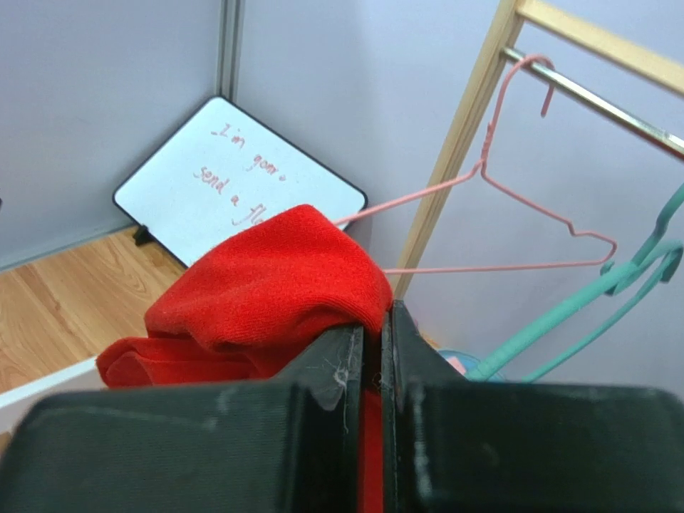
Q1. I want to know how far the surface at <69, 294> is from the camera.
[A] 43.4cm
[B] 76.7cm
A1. B

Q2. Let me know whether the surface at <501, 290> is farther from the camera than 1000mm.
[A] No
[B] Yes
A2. A

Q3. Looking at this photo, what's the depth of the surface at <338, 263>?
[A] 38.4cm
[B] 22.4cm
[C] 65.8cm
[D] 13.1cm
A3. D

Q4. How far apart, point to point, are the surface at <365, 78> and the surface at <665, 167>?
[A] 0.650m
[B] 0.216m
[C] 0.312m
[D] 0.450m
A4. D

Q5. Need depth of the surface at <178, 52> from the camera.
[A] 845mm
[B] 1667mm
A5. A

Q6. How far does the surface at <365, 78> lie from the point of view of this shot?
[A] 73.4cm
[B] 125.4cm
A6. A

